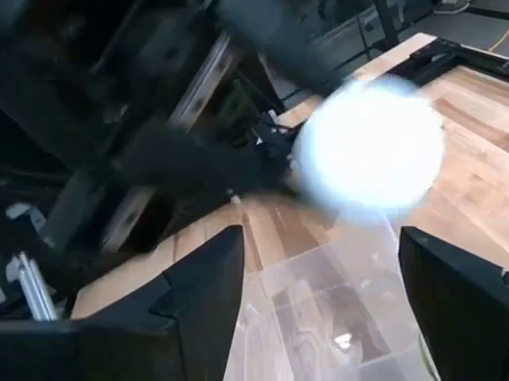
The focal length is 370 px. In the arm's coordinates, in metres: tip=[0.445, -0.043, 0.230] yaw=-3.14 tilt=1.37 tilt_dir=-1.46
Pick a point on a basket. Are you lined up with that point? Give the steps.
Basket: pixel (331, 302)
Going straight down, the gripper lands at: (326, 240)
Offset right in the image ≈ -0.083 m
Offset up in the image ≈ 0.161 m, after correcting for the viewing angle (in raw pixels, the point is below the landing spot)
Image right, in the arm's axes = (cos(yaw), sin(yaw)) = (cos(-3.14), sin(-3.14)) = (-1.000, -0.002)
Image up, in the arm's axes = (-sin(yaw), cos(yaw)) = (0.002, -1.000)
Move = offset right × image right + offset up × image up = -0.083 × (-1.000, -0.002) + 0.161 × (0.002, -1.000) = (0.083, -0.161) m
Target = tip + move = (0.445, -0.043) + (0.083, -0.161) = (0.528, -0.204) m
Length of the move = √(0.083² + (-0.161)²) = 0.181 m
Lined up (within 0.02 m)? 0.181 ≥ 0.02, so no
